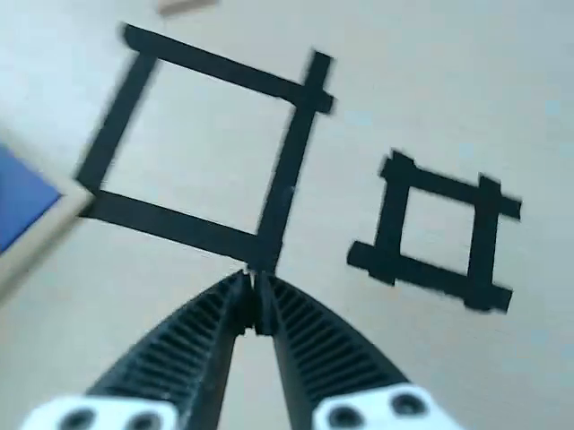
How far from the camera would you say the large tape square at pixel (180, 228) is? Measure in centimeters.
25.1
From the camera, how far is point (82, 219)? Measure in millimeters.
239
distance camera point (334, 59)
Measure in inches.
11.6
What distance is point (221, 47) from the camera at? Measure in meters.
0.280
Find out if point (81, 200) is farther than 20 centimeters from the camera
yes
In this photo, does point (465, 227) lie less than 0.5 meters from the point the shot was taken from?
yes
